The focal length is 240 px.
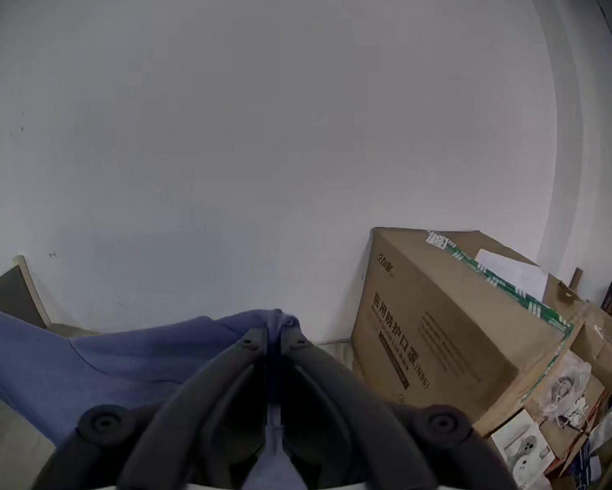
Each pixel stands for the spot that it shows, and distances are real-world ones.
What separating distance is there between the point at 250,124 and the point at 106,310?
36.12 inches

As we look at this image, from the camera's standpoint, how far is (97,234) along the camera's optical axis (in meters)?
0.59

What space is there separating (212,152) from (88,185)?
1.492 feet

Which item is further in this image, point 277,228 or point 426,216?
point 426,216

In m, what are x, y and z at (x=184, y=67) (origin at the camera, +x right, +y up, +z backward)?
(-0.325, 0.499, -0.468)

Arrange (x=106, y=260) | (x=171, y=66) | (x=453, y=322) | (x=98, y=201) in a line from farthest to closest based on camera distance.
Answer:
1. (x=106, y=260)
2. (x=98, y=201)
3. (x=171, y=66)
4. (x=453, y=322)

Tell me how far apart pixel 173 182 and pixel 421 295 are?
0.73m

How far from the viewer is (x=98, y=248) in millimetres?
609

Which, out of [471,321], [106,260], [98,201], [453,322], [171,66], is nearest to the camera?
[471,321]

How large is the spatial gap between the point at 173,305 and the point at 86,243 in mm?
406

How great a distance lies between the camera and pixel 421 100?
61.7 cm

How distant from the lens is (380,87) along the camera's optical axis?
0.59 m

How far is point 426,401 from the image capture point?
42.9 centimetres

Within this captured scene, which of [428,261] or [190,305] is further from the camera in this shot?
[190,305]

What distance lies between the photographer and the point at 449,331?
1.338 feet

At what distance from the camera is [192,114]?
1.743ft

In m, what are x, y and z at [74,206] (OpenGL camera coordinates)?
(-0.792, 0.123, -0.532)

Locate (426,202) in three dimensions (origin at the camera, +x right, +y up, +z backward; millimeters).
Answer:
(435, 145, -768)

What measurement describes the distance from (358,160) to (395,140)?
0.14 m

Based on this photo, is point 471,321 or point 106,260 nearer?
point 471,321

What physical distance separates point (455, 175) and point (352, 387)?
919 mm

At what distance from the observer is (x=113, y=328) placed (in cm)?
74.2

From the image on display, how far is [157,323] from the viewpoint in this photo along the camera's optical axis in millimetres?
769
